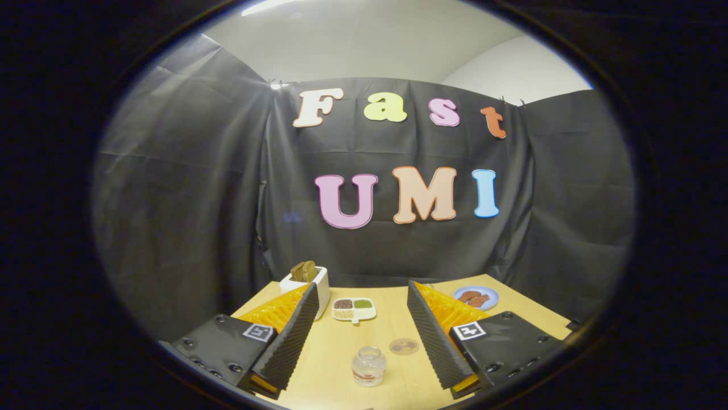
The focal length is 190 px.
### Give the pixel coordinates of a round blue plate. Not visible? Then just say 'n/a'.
(491, 302)

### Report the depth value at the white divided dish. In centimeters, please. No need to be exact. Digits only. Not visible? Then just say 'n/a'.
58

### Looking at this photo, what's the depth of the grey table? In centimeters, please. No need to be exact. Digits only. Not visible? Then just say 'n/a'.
n/a

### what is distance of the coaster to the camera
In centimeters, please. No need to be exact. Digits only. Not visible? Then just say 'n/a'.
39

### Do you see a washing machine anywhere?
no

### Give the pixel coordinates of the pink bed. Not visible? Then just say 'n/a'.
n/a

